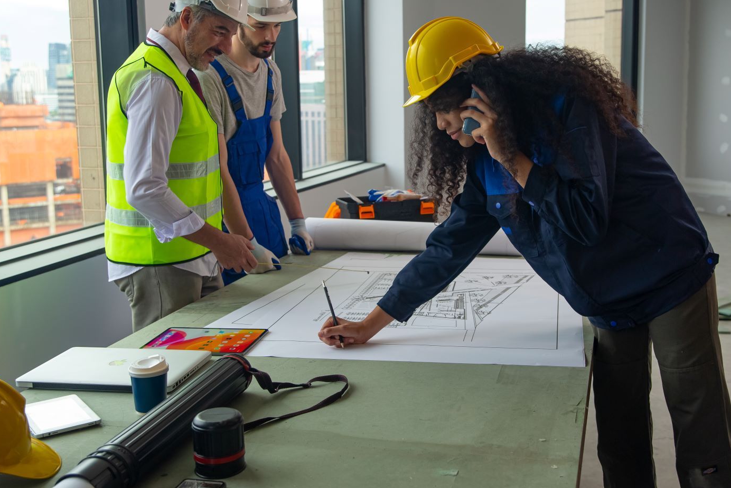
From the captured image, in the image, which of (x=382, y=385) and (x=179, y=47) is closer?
(x=382, y=385)

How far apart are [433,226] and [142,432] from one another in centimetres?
167

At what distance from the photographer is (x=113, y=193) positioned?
216 cm

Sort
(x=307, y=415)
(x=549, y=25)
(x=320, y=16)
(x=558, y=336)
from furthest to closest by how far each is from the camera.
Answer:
(x=549, y=25), (x=320, y=16), (x=558, y=336), (x=307, y=415)

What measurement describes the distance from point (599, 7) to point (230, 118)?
746 centimetres

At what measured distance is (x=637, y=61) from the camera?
7845mm

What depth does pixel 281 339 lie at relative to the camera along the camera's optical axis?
1.70 metres

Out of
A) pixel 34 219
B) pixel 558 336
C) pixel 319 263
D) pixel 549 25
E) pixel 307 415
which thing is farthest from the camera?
pixel 549 25

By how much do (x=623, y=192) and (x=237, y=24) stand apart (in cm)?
122

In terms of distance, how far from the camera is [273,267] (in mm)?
2379

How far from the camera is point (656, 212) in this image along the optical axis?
1515 mm

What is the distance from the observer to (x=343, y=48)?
607 cm

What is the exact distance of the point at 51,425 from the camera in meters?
1.26

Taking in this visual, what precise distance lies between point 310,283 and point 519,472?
47.2 inches

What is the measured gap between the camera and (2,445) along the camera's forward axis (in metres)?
1.06

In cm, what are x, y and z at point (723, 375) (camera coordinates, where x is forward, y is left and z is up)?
(166, -80, -29)

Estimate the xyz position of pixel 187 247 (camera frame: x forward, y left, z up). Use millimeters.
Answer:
(2152, 494, -7)

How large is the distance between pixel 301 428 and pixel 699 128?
776cm

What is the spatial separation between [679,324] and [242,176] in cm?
161

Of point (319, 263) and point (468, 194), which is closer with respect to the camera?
point (468, 194)

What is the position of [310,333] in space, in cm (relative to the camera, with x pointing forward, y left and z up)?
(173, 12, -20)

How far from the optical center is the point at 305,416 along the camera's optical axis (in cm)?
130

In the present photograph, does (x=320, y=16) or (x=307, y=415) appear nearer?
(x=307, y=415)
